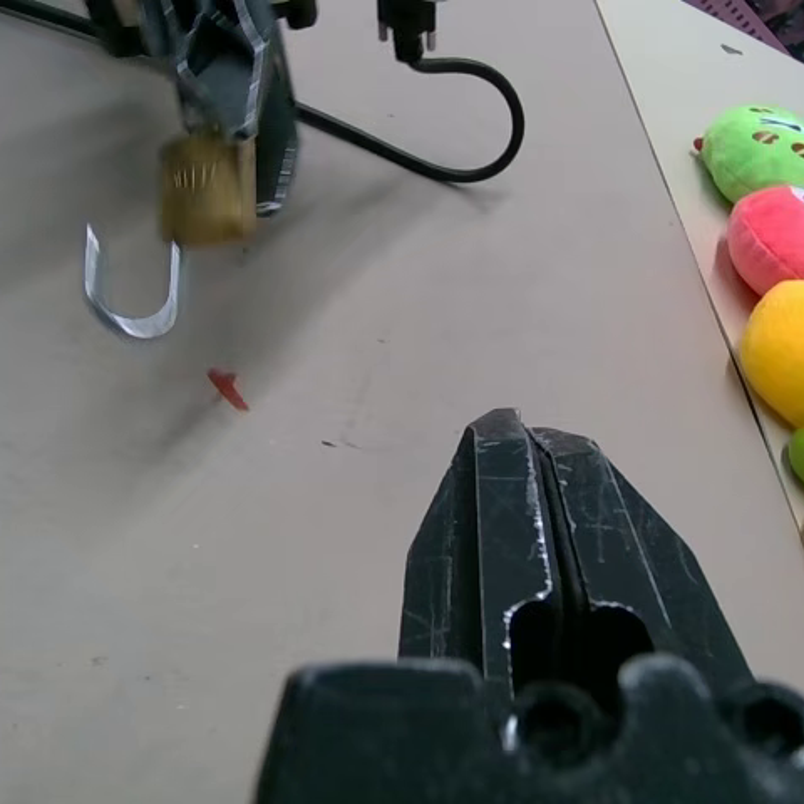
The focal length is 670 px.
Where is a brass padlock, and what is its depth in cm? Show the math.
Pixel: (210, 175)
Edges: (208, 134), (208, 245)
Size in the image = 245 - 134 = 111 px
Actual size ≈ 2.3 cm
Distance from the camera = focal length · actual size / size in the image = 670 · 2.3 / 111 = 13.9 cm
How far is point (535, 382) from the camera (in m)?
0.248
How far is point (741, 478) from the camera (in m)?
0.269
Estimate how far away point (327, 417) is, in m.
0.200
